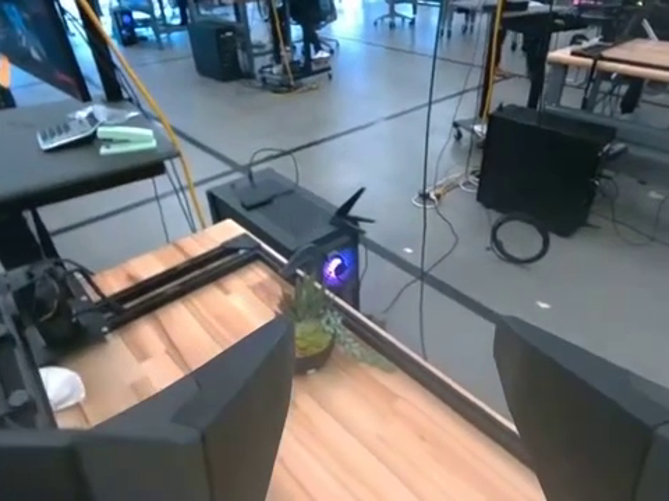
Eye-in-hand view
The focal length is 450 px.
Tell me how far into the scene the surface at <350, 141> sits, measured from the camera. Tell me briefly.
I'd say 12.0 ft.
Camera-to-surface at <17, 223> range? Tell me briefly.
Depth: 3.2 ft.
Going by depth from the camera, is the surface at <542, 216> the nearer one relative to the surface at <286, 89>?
yes
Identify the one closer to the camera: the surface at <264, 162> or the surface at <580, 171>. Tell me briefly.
It looks like the surface at <580, 171> is nearer.
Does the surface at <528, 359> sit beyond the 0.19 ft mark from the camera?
yes
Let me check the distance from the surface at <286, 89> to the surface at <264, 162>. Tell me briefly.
Straight line: 5.8 ft.
